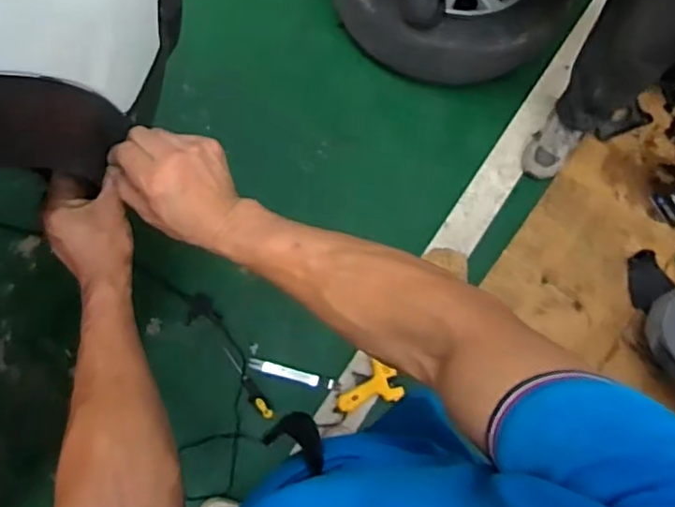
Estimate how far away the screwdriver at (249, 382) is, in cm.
156.3
